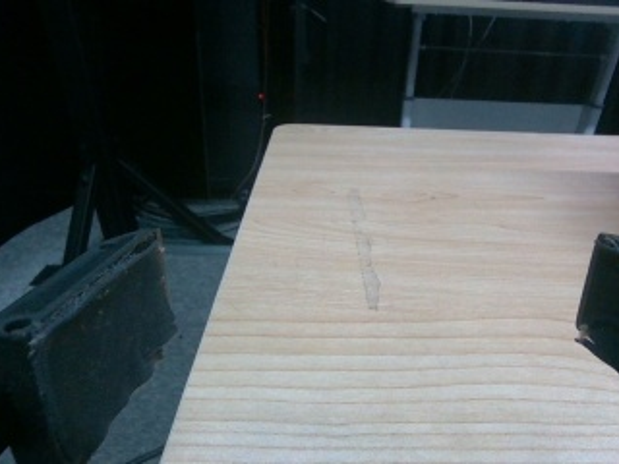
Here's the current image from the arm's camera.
The point at [565, 182] — depth?
35cm
How far away does the point at [231, 180] sit from the point where this was shot?
147cm
What depth does the camera see the faint scratch near [364, 258] at?
25cm
I'm trying to figure out if the point at [463, 89] or the point at [275, 263] is closer to the camera. Which?
The point at [275, 263]
Measure the straight-line distance from the point at [231, 180] to the faint scratch near [364, 258].
127cm
Estimate how far the point at [463, 89] lies from the point at [583, 74] in the physical scene.
39cm
What's the depth of the point at [43, 95] in this frame?
113cm
At what distance from the camera does the point at [324, 101] appear?
135cm
